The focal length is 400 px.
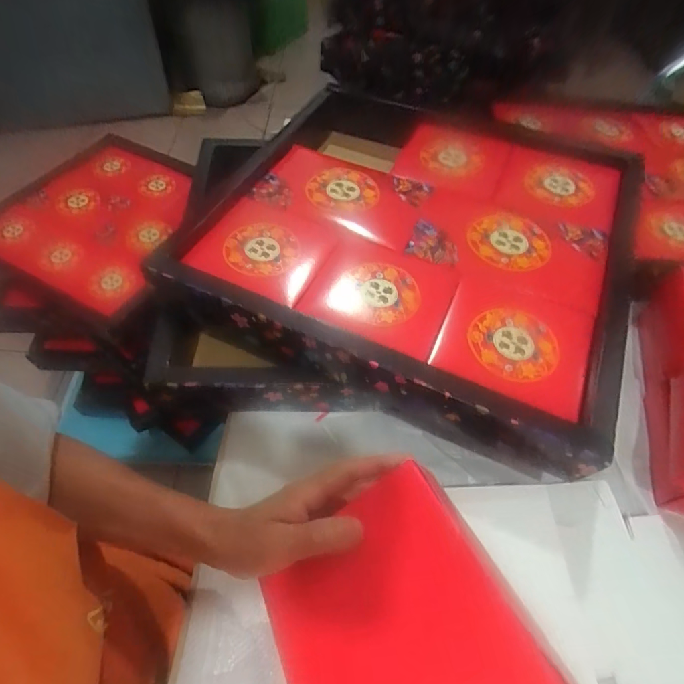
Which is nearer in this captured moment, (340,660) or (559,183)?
(340,660)

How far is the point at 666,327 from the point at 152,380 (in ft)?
1.841

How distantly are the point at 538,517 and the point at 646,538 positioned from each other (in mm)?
114

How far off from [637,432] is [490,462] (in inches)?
6.86

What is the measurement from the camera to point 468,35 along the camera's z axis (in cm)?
86.7

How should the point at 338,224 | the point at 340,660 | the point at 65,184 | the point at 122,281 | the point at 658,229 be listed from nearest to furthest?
the point at 340,660
the point at 338,224
the point at 658,229
the point at 122,281
the point at 65,184

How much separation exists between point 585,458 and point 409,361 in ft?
0.490

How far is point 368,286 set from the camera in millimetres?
401

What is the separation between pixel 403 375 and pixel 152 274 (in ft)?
0.838

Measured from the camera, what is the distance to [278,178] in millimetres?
496

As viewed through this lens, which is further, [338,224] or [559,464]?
[338,224]

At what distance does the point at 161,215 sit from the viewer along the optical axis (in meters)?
0.859

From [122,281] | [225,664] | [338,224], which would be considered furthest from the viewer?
[122,281]

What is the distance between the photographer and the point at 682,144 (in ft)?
2.423

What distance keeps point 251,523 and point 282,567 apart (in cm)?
3.2

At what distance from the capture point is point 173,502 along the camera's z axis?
0.276 metres

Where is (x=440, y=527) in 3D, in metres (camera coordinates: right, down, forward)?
(0.051, 0.096, 0.205)

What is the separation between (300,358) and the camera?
1.227ft

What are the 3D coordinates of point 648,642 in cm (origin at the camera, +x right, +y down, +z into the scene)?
(24.2, 23.9, 31.6)

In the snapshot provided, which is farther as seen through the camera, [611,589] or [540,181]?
[540,181]

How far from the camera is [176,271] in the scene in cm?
37.3

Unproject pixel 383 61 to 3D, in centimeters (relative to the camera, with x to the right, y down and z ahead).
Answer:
(8.0, -55.4, 85.7)

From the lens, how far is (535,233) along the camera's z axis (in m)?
0.456
